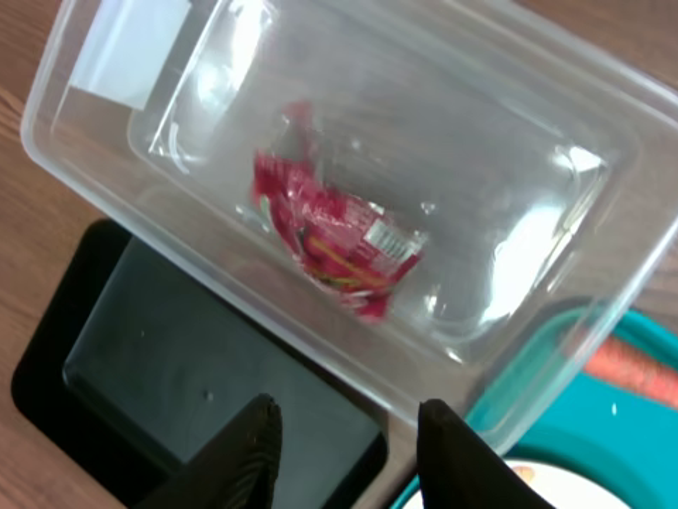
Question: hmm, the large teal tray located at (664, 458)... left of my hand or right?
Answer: right

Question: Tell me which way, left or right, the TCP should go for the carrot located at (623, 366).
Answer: right

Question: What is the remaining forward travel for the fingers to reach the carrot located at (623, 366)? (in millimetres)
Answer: around 145 millimetres

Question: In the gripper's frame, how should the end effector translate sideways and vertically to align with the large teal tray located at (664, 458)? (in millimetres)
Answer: right: 203 millimetres and down: 174 millimetres

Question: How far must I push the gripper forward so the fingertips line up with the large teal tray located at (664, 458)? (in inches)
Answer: around 5.3 inches

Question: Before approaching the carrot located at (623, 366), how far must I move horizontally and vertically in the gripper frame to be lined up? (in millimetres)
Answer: right: 164 millimetres and down: 107 millimetres

